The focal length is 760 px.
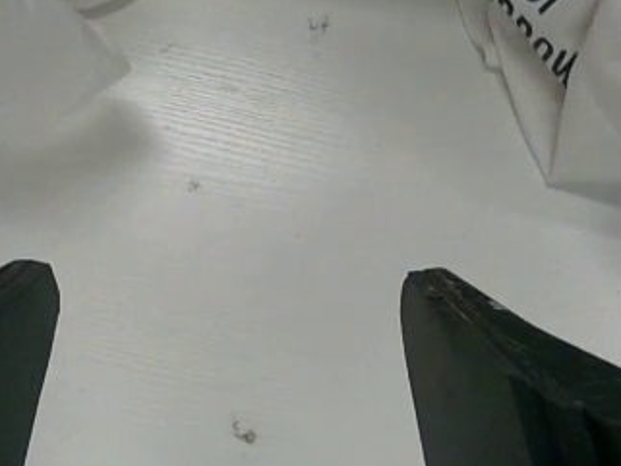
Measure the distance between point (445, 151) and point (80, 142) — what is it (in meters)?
0.241

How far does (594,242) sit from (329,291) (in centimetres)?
17.8

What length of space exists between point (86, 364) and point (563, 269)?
0.314m

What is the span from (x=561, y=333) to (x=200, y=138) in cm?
26.6

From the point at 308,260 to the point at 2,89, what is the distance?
0.216 meters

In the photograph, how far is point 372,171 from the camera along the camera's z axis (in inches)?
19.74

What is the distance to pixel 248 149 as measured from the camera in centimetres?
49.5

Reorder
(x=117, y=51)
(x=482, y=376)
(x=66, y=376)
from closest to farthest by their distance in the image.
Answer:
(x=482, y=376) → (x=117, y=51) → (x=66, y=376)

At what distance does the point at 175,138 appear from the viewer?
0.491m

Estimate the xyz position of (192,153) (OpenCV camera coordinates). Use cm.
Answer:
(-7.8, -5.2, 49.1)

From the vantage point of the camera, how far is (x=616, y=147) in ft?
1.557

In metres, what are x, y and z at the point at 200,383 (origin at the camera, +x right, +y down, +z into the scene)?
(-0.070, 0.095, 0.478)

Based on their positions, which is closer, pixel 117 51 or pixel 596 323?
pixel 117 51

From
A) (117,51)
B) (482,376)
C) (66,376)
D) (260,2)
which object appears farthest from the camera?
(260,2)

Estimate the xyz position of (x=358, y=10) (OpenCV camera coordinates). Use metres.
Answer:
(0.032, -0.151, 0.509)

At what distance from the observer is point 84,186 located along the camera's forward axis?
482mm

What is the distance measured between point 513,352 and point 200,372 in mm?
399

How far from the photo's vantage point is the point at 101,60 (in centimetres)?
38.9

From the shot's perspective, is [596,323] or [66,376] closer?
[66,376]

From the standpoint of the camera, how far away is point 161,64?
1.621 ft

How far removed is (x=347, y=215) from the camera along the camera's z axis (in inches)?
19.57

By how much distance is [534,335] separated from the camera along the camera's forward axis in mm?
108
